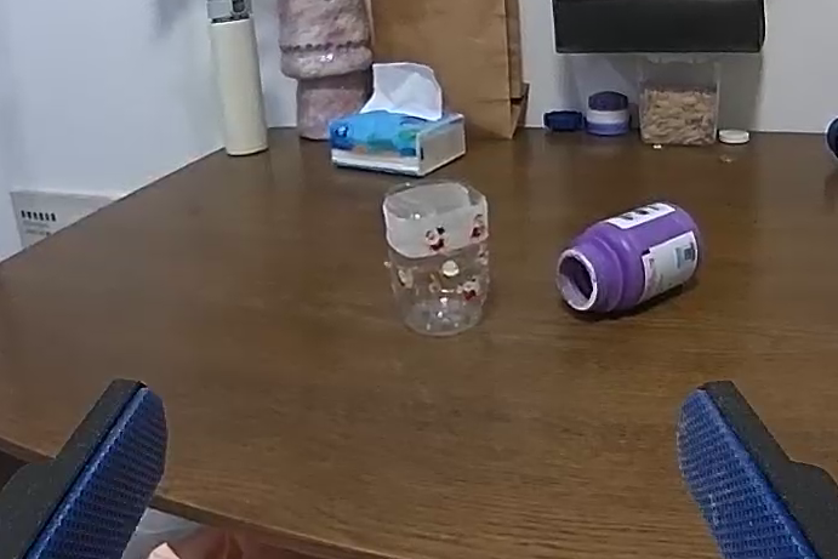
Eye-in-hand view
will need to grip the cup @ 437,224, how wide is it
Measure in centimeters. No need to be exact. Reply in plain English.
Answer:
The real-world width of the cup @ 437,224 is close to 7 centimeters.
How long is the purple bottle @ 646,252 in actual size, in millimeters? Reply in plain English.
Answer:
Lengthwise, the purple bottle @ 646,252 comes in at around 107 millimeters.
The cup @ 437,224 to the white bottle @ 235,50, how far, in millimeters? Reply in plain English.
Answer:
Straight-line distance, the cup @ 437,224 to the white bottle @ 235,50: 609 millimeters.
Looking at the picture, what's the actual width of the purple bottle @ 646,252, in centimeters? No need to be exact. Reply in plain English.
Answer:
The physical width of the purple bottle @ 646,252 comes out to 6 centimeters.
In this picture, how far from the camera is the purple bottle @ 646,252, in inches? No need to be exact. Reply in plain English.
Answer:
The camera sees the purple bottle @ 646,252 at a depth of 19 inches.
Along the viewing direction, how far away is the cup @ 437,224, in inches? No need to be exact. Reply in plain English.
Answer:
The distance from the camera to the cup @ 437,224 is 18 inches.
